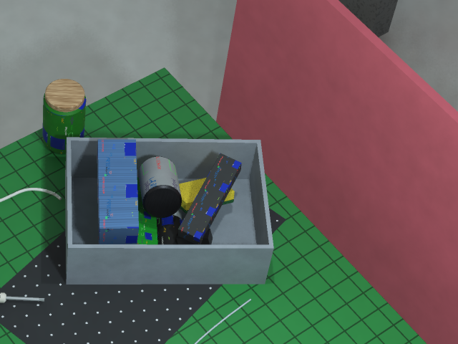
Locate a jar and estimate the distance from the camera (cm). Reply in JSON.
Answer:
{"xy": [63, 114], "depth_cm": 267.8}

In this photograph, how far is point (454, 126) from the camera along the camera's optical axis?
256.5cm

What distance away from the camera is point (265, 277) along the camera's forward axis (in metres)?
2.624

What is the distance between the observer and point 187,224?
2.561 metres

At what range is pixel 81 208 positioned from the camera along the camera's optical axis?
8.843 feet

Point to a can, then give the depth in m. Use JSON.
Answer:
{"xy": [159, 187], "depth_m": 2.555}

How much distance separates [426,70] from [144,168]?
192.4 centimetres

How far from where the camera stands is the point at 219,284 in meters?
2.628

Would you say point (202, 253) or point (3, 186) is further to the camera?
point (3, 186)

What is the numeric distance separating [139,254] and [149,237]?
3.42 inches

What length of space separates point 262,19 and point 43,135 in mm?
538

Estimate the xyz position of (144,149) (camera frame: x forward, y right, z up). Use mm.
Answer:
(2688, -165, 44)

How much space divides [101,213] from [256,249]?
29.3cm

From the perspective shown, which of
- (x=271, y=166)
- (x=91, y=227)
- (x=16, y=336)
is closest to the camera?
(x=16, y=336)

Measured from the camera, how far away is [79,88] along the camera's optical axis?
8.858 feet

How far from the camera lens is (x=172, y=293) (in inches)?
102.46

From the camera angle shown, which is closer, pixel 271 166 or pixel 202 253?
pixel 202 253

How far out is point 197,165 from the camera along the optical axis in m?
2.741

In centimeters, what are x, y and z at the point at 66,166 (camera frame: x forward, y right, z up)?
(266.5, -31.6, 1.0)
